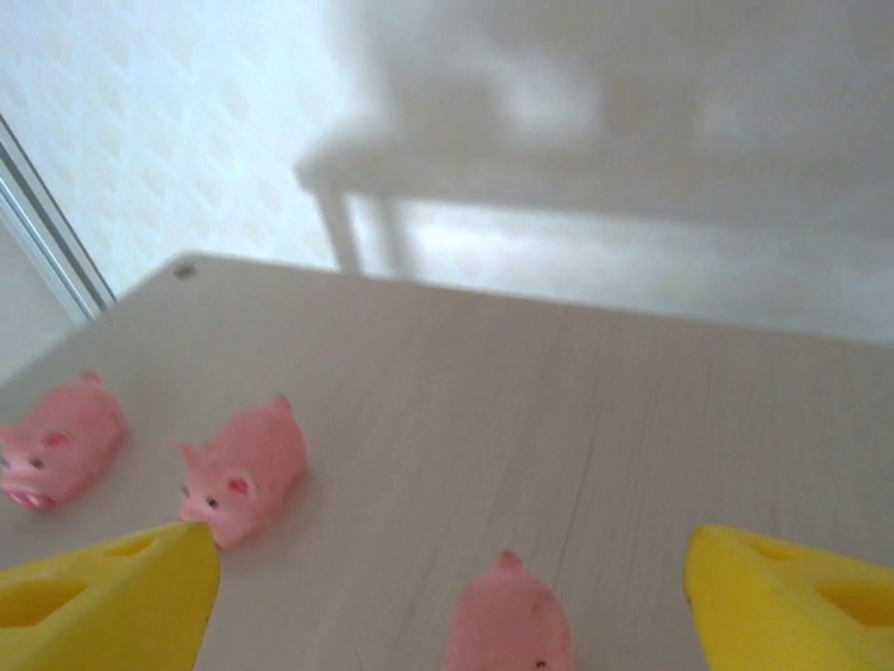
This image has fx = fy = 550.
Q: As the camera sees it, are both 'the gripper isn't left of the pink toy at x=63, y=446' and 'the pink toy isn't right of the gripper' true?
A: yes
Q: For someone facing the lens head-on, which arm, left or right, would have to reach across their body to touch the pink toy?
A: left
Q: Pulled directly away from the camera, would the rounded pink plastic pig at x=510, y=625 lead the way ahead of the pink toy?
A: no
Q: Moving at the same steady speed straight from the camera, which could the gripper reach last, the pink toy or the rounded pink plastic pig?
A: the pink toy
